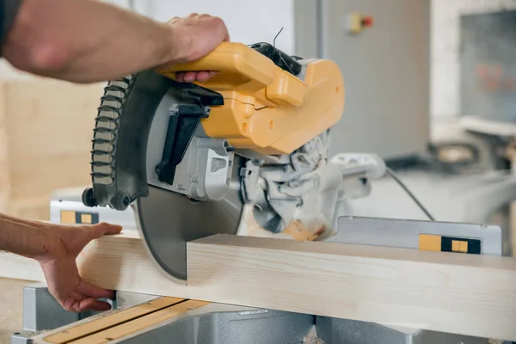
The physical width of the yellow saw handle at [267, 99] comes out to 0.13 m.
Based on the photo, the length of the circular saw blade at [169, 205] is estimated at 0.31 m.
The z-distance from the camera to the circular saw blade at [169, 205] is 1.39 m.
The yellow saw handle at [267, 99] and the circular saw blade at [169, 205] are 0.21 m apart.
